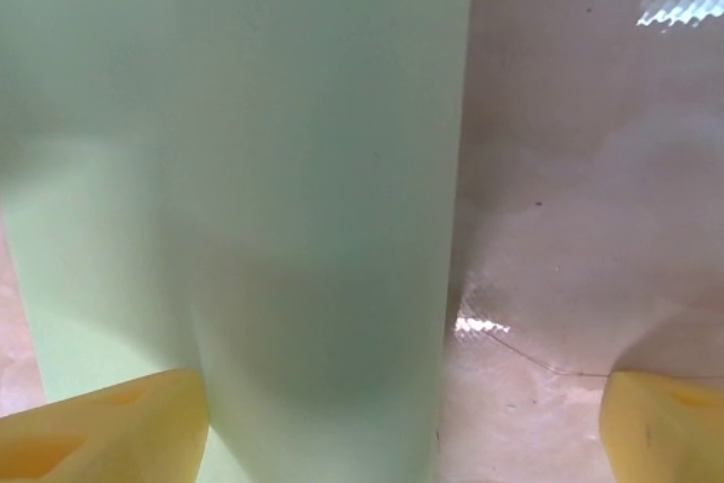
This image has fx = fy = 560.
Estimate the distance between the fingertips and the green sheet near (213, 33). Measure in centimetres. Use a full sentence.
The green sheet near (213, 33) is located 6.5 cm from the end effector's fingertips.

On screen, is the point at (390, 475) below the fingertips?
Yes.

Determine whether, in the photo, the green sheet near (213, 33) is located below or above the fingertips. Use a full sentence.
The green sheet near (213, 33) appears above the fingertips in the photo.

